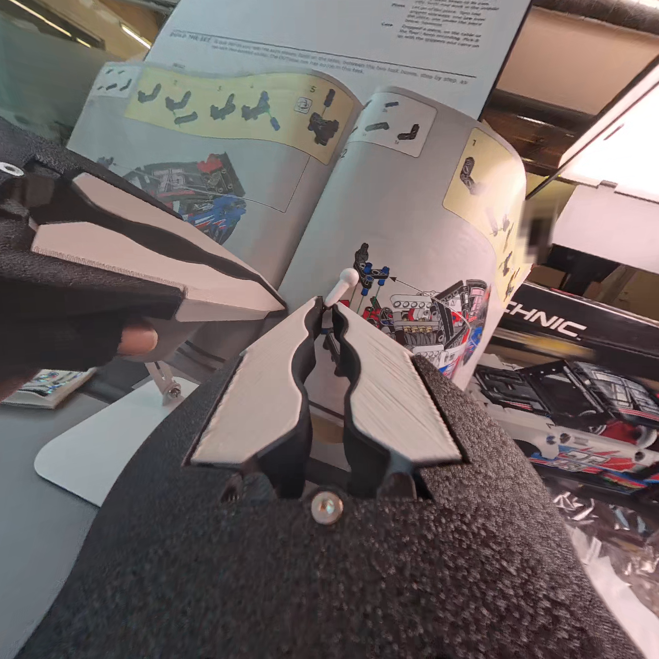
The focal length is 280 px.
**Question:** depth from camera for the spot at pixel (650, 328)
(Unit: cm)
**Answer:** 25.6 centimetres

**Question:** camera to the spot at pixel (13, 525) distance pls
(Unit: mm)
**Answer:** 210 millimetres

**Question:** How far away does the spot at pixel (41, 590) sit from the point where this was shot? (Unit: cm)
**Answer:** 18.5 centimetres

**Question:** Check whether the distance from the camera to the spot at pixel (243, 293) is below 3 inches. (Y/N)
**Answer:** N

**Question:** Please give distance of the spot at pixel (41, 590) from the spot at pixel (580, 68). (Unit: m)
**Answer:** 3.959 metres

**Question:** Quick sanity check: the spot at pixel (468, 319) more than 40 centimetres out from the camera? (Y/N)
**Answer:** N

